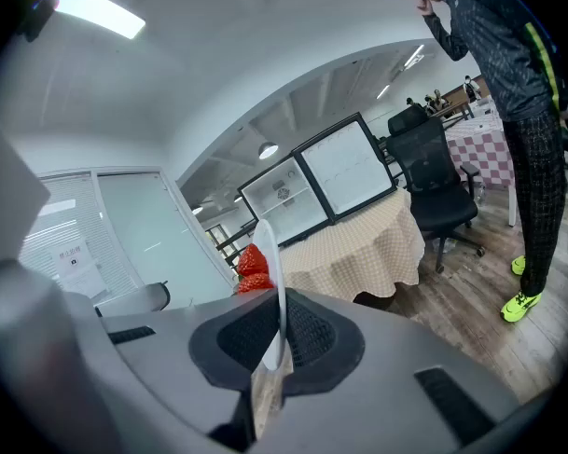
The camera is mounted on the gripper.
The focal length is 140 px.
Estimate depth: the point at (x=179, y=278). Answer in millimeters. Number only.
1316
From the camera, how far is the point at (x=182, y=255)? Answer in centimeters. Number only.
147.7
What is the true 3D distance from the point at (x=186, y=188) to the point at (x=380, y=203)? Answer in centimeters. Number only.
476.1
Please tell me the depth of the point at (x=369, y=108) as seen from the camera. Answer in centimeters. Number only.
341.1
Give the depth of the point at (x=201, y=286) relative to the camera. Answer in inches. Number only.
59.8
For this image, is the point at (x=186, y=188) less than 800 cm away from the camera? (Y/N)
Y
